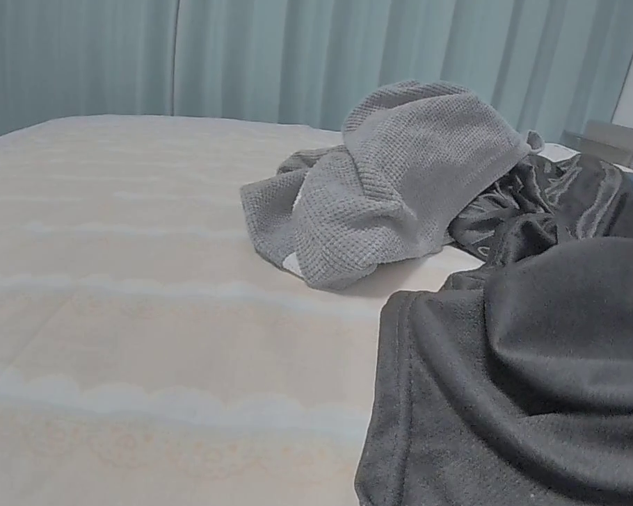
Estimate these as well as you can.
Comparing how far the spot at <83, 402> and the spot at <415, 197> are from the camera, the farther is the spot at <415, 197>.
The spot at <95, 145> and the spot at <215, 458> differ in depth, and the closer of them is the spot at <215, 458>.
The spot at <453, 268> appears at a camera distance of 9.7 inches.
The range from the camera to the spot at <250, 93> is 54.0 inches.
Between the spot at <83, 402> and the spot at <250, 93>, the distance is 56.4 inches.
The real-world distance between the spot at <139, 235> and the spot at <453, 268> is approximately 8.7 inches.
